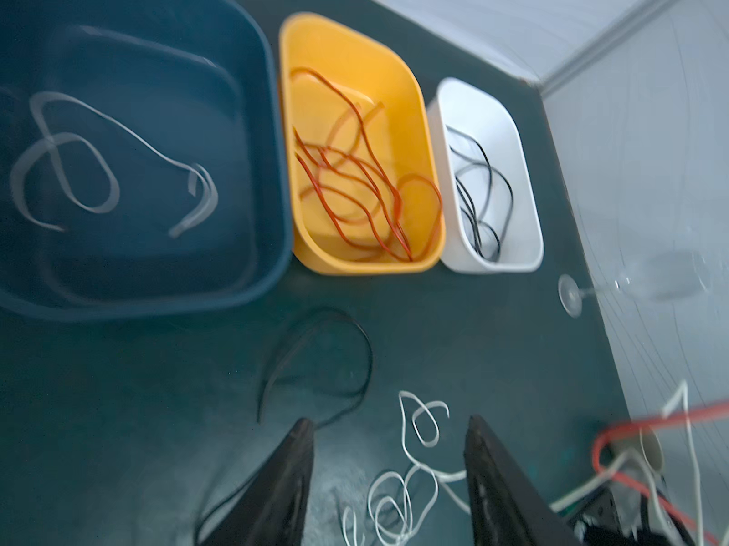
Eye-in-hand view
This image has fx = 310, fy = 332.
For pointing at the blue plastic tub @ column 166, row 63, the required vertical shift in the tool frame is up.
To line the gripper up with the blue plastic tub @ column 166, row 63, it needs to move 0.19 m left.
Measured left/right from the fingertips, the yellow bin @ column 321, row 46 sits 0.07 m left.
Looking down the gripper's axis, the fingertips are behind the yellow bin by 0.33 m.
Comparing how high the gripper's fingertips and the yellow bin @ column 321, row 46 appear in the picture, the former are lower.
